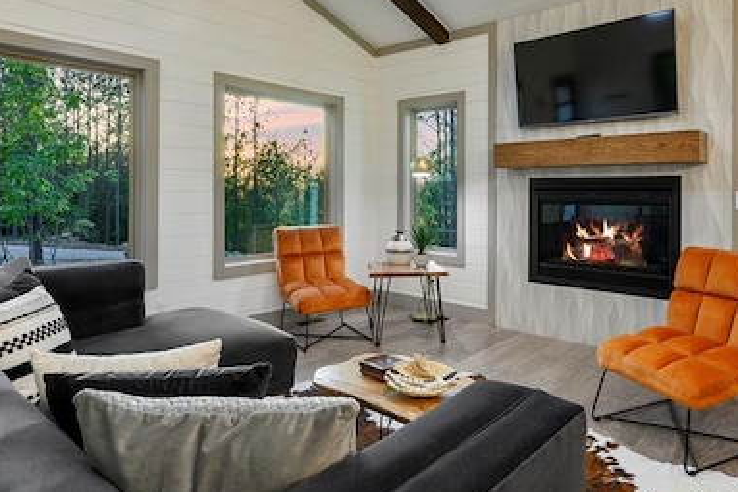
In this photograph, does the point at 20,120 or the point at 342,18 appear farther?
the point at 342,18

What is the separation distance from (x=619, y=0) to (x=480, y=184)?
187 cm

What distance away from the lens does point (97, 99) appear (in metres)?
3.96

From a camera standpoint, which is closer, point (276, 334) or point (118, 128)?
point (276, 334)

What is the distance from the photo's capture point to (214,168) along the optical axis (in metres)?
4.48

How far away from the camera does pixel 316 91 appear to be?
5.05 meters

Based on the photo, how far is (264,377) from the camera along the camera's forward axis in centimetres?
119

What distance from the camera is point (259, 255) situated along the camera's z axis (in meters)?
4.94

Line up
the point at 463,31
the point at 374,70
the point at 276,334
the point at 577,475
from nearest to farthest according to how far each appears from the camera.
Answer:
the point at 577,475 < the point at 276,334 < the point at 463,31 < the point at 374,70

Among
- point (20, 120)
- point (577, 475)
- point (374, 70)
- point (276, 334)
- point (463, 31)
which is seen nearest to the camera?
point (577, 475)

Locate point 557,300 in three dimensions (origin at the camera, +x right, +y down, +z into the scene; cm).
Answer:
(157, 43, 429)

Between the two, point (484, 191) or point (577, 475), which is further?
point (484, 191)

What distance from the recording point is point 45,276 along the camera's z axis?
290 cm

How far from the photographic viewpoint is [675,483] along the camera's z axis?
2219 mm

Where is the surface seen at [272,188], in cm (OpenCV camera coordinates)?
(-86, -56, 502)

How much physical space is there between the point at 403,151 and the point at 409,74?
782 millimetres

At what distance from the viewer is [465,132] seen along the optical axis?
15.7ft

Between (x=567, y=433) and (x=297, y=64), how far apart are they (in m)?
4.42

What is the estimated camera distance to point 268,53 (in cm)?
467

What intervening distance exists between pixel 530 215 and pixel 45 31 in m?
3.72

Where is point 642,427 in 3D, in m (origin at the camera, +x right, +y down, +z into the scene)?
(1.42, 0.92, 2.72)

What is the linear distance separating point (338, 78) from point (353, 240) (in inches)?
64.4

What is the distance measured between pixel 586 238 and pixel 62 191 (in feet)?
12.7
